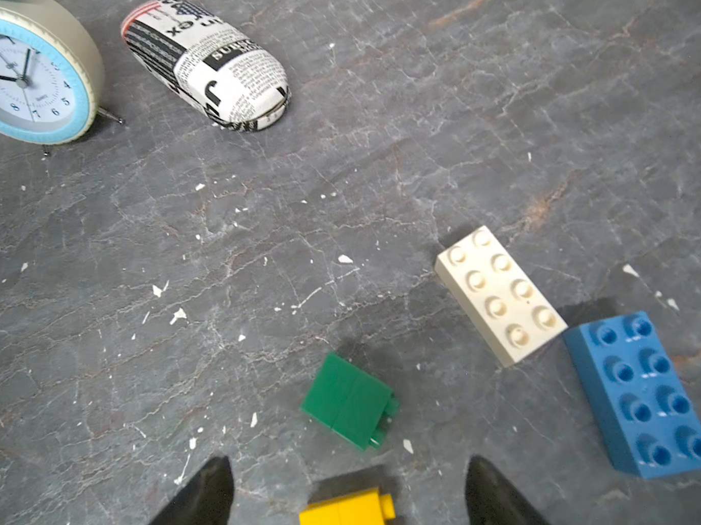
Estimate how far from the lens the surface at (135,62) is. Measure in mm.
=> approximately 309 millimetres
Is it more than 120 millimetres from the camera to the surface at (420,342)?
=> yep
camera to the surface at (560,266) distance pls
Measure in mm.
=> approximately 196 millimetres
What's the camera depth reading for the surface at (554,34)? Measure in mm.
=> approximately 256 millimetres
For this image, determine the depth of the surface at (665,456). Measure in mm.
=> approximately 139 millimetres
Tell me how far it is between the surface at (135,62) and the surface at (660,166). Measure in mm.
=> approximately 405 millimetres
ok so the surface at (395,42) and the surface at (660,166), which one is further away from the camera in this shot
=> the surface at (395,42)
